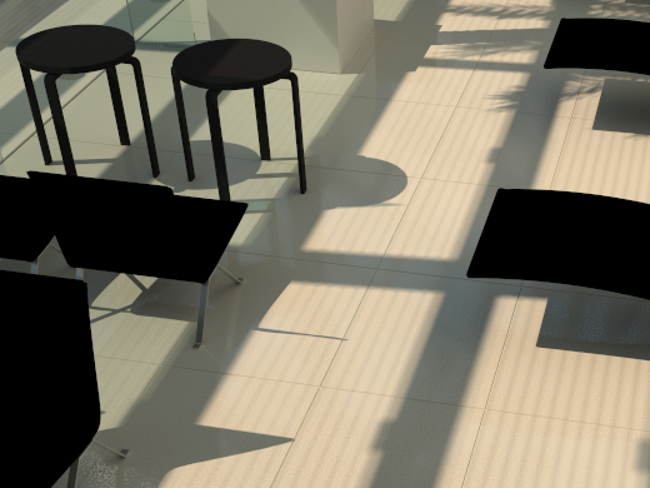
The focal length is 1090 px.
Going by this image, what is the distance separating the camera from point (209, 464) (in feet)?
16.1

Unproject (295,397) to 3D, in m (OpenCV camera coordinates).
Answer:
(-0.15, 0.72, 5.30)

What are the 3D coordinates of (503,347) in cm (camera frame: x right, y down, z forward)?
(90, 50, 559)

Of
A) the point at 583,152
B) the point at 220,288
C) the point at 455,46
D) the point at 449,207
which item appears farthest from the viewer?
the point at 455,46

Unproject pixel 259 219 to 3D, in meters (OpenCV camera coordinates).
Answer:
(-0.39, -0.13, 6.85)

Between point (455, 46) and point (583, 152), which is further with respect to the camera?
point (455, 46)

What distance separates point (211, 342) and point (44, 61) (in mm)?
2132

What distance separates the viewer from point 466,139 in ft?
25.3

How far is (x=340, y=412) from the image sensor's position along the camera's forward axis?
518 cm

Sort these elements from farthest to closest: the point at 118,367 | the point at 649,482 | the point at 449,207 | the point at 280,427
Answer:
the point at 449,207 → the point at 118,367 → the point at 280,427 → the point at 649,482

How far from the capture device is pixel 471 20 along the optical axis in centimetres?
967

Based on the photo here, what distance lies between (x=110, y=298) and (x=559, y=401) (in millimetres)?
2509

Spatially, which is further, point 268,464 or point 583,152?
point 583,152

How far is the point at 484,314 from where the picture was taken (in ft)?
19.2

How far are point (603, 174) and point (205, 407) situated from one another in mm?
3284

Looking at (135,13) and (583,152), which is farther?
(135,13)

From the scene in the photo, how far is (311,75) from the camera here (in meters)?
8.75

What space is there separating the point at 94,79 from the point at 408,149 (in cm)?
256

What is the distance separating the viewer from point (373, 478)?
475 centimetres

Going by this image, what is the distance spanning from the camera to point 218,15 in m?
8.84

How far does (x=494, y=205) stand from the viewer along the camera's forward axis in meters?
5.93

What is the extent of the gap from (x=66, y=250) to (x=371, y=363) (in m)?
1.61

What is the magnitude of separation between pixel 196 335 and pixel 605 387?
82.1 inches
